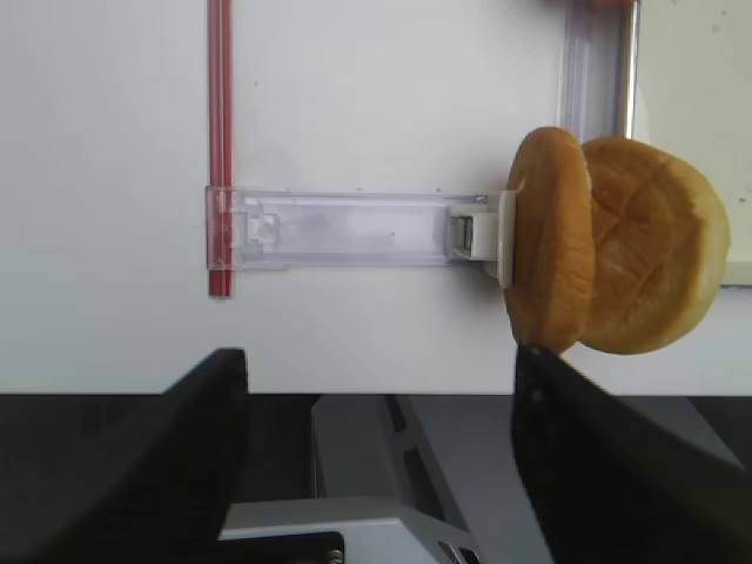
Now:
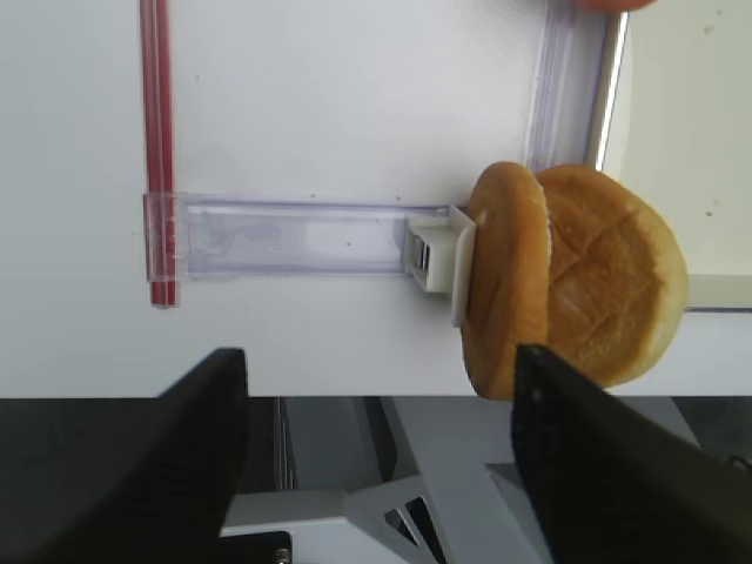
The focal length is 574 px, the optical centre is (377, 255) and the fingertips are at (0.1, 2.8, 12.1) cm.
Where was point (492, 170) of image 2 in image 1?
[528, 137]
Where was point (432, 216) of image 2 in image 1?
[472, 203]
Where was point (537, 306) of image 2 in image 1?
[582, 231]
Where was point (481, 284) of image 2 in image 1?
[524, 241]
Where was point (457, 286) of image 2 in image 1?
[502, 246]
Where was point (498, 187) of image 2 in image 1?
[534, 144]
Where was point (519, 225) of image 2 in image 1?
[558, 164]
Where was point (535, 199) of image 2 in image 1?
[571, 144]
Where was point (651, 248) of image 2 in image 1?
[687, 191]
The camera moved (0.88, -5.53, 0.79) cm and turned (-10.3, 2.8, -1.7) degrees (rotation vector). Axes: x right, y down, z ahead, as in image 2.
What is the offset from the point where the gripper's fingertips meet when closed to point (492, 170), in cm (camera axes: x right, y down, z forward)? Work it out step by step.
In image 1: (528, 137)
Lens distortion: small
Corrected for the turn = (528, 137) rotated by (10.3, -2.8, 1.7) degrees = (511, 31)
Disparity in y = 31 - 170 = -139 px
Pixels from centre = 31 - 255 = -224 px
Depth = (focal length × move down - pixels from centre × move ahead) / disparity = (574 × (-5.53) - (-224) × 0.79) / (-139) = (-3174.22 - (-176.96)) / (-139) = -2997.26 / (-139) = 21.6 cm
Right of the camera = (x - centre x) × depth / focal length = (492 - 377) × 21.6 / 574 = 4.3 cm
Down from the camera = (y - centre y) × depth / focal length = (170 - 255) × 21.6 / 574 = -3.2 cm
From the fingertips = (right, down, depth) - fingertips = (4.3, -3.2, 21.6) - (0.1, 2.8, 12.1) = (4.2, -6.0, 9.5) cm
Is that point where the fingertips would close? no
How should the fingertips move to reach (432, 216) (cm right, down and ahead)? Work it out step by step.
In image 1: (472, 203)
Lens distortion: small
Corrected for the turn = (472, 203) rotated by (10.3, -2.8, 1.7) degrees = (449, 99)
Disparity in y = 99 - 216 = -117 px
Pixels from centre = 99 - 255 = -156 px
Depth = (focal length × move down - pixels from centre × move ahead) / disparity = (574 × (-5.53) - (-156) × 0.79) / (-117) = (-3174.22 - (-123.24)) / (-117) = -3050.98 / (-117) = 26.1 cm
Right of the camera = (x - centre x) × depth / focal length = (432 - 377) × 26.1 / 574 = 2.5 cm
Down from the camera = (y - centre y) × depth / focal length = (216 - 255) × 26.1 / 574 = -1.8 cm
From the fingertips = (right, down, depth) - fingertips = (2.5, -1.8, 26.1) - (0.1, 2.8, 12.1) = (2.4, -4.6, 14.0) cm
Is that point where the fingertips would close? no
